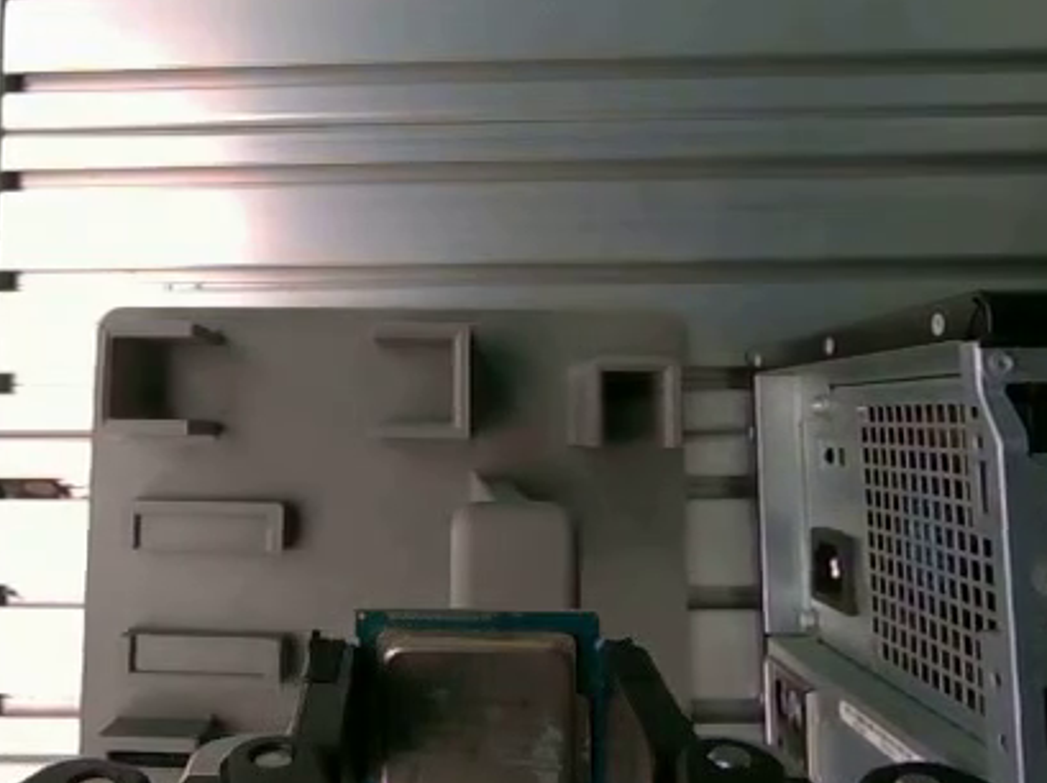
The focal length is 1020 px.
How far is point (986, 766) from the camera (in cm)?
21.6
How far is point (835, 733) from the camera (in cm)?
28.8
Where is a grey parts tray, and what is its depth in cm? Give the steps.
Location: (303, 469)
Endpoints: (90, 532), (682, 532)
Size in pixels = 682 - 90 = 592 px
True size ~ 21.6 cm
Depth = focal length * true size / size in pixels = 1020 * 21.6 / 592 = 37.2 cm
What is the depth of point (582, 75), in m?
0.39
